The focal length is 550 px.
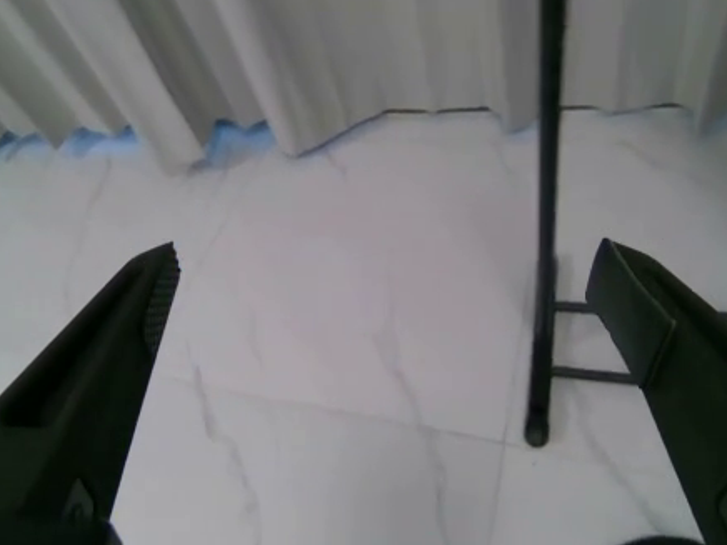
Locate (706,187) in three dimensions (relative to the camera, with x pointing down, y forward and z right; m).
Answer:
(-0.180, 1.172, 0.726)

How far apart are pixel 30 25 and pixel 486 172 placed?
3.762ft

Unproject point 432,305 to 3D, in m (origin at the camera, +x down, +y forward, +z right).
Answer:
(0.070, 1.129, 0.142)

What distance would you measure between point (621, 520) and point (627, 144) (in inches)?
33.57

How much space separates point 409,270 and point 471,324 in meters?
0.188

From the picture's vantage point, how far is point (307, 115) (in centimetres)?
139.1

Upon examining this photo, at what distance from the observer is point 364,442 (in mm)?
985

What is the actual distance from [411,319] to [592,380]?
13.97 inches

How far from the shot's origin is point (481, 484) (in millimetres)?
906

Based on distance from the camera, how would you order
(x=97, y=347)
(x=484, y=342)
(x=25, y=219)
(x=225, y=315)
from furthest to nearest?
1. (x=25, y=219)
2. (x=225, y=315)
3. (x=484, y=342)
4. (x=97, y=347)

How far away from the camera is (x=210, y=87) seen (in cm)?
141.0

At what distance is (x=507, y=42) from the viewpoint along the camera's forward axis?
1222 millimetres

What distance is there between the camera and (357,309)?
3.804 ft

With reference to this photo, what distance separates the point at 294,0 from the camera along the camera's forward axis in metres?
1.209

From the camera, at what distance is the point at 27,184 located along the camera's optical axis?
167.3cm

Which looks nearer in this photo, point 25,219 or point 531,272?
point 531,272

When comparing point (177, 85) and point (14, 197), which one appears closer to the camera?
point (177, 85)

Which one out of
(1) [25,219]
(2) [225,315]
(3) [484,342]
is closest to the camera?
(3) [484,342]

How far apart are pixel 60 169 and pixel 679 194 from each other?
5.640 feet

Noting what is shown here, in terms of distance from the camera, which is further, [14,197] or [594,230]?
[14,197]

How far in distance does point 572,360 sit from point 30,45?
56.25 inches

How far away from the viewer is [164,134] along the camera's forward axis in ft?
4.526

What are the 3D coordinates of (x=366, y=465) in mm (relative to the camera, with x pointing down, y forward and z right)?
(344, 960, 4)
